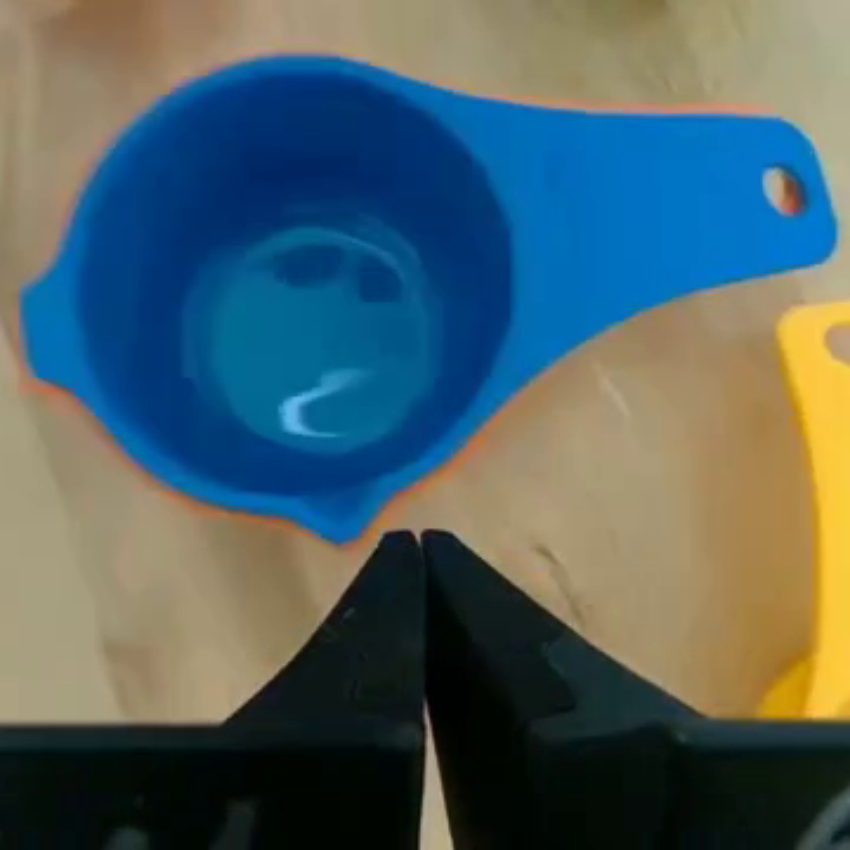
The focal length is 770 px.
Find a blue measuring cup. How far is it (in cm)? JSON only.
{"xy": [362, 237], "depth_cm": 17.1}
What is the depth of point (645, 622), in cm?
17.6
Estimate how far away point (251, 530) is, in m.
0.183
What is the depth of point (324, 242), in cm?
17.4
